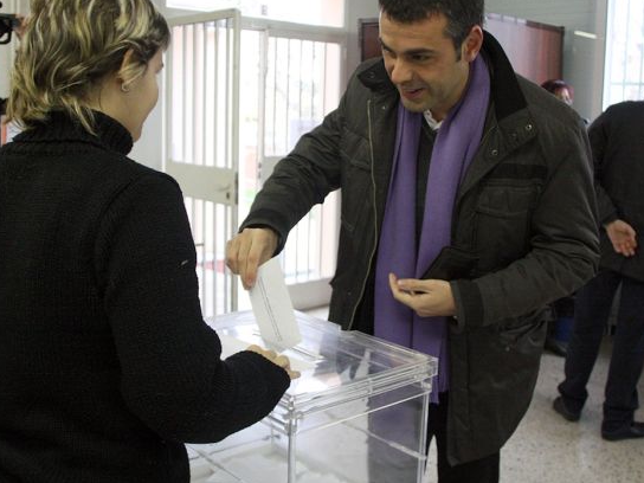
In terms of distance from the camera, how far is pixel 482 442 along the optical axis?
1.64 m

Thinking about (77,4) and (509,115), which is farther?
(509,115)

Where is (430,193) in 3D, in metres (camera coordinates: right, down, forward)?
(0.22, -0.10, 1.61)

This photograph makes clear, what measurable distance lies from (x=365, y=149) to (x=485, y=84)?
28 centimetres

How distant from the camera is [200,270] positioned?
4.53 m

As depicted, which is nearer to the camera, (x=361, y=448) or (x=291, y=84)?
(x=361, y=448)

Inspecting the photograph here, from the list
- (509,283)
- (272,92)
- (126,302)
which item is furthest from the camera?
(272,92)

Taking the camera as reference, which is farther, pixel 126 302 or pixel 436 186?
pixel 436 186

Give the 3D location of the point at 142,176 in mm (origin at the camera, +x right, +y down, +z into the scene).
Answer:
(-203, -73, 915)

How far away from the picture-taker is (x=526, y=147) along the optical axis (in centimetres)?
157

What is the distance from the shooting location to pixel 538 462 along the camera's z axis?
3.19 meters

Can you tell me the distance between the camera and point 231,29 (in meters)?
3.63

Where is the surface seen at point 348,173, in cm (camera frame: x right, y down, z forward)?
(6, -15, 175)

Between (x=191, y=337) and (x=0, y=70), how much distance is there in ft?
12.0

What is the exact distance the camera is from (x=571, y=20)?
513 cm

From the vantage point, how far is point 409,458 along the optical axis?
1.54 meters

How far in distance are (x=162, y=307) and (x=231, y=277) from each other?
11.1 ft

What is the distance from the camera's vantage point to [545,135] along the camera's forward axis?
1.57m

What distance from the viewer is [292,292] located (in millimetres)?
5336

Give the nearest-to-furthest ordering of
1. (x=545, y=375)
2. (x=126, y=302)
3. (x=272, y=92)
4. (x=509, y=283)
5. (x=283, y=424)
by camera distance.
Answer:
(x=126, y=302)
(x=283, y=424)
(x=509, y=283)
(x=545, y=375)
(x=272, y=92)

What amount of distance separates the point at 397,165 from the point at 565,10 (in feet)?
13.0

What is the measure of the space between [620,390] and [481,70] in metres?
2.23

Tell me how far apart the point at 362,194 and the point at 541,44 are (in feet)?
11.7
